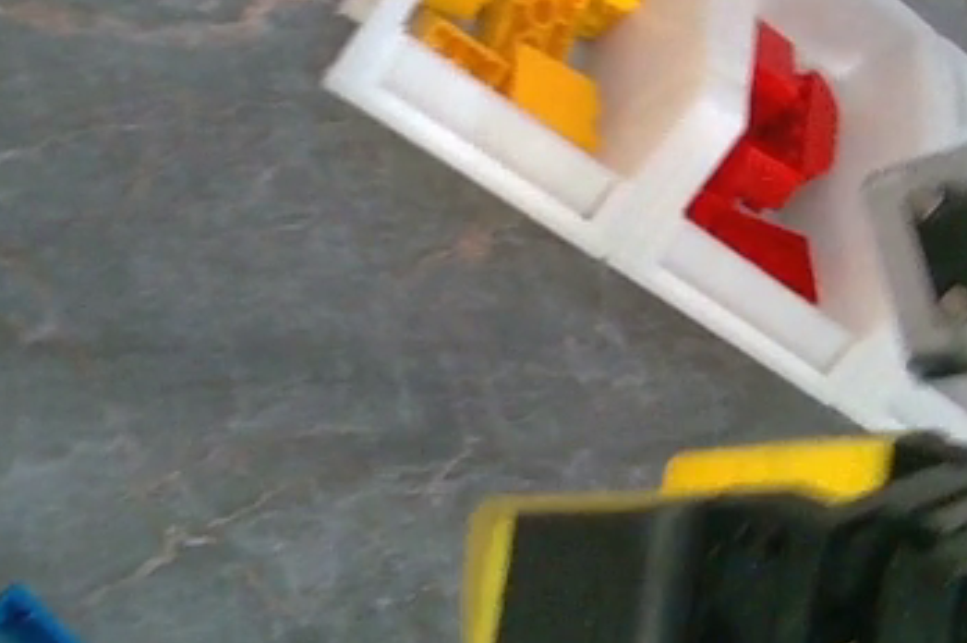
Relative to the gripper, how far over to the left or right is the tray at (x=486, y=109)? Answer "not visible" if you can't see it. Right: 1.8 cm
